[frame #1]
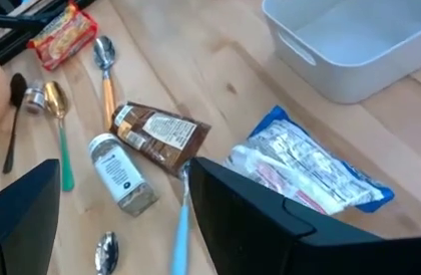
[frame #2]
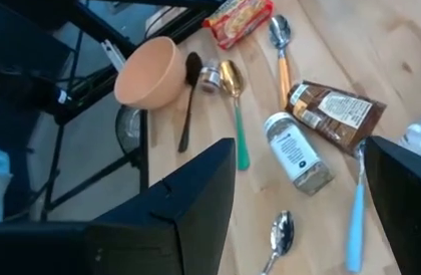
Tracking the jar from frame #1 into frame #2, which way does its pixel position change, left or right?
right
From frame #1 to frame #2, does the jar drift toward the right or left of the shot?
right
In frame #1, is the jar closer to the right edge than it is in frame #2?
no
